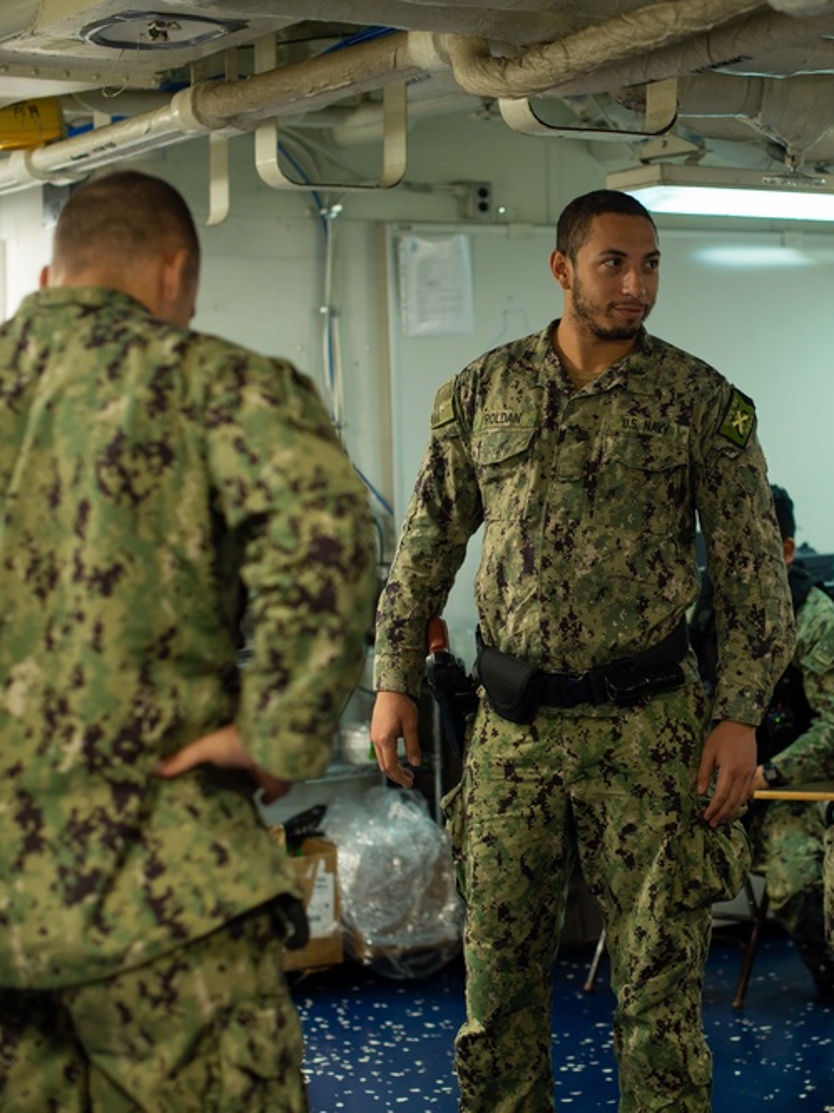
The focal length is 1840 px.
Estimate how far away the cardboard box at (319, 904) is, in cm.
530.1
